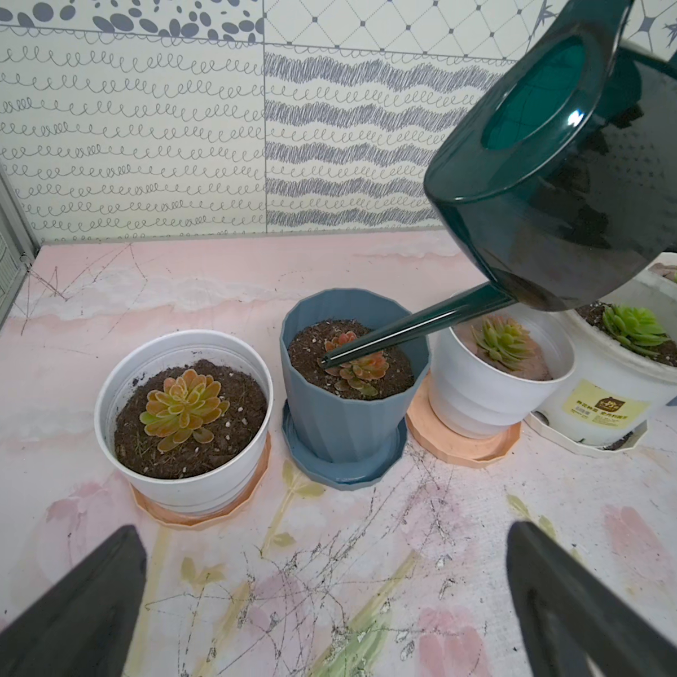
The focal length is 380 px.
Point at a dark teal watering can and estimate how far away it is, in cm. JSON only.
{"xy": [571, 172], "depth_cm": 20.3}
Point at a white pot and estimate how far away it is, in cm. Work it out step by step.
Location: (199, 495)
Opposite edges: (143, 493), (230, 335)
Apparent span = √((230 - 143)² + (493 - 335)²) = 180 px
True span ≈ 13.3 cm
Distance from the camera = focal length × true span / apparent span = 380 × 13.3 / 180 = 28.1 cm
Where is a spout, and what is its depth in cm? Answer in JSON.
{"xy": [443, 318], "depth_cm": 30.9}
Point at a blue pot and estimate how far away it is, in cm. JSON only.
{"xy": [346, 429], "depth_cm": 32.1}
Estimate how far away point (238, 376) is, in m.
0.343
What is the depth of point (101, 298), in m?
0.529
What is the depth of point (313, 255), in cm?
65.0
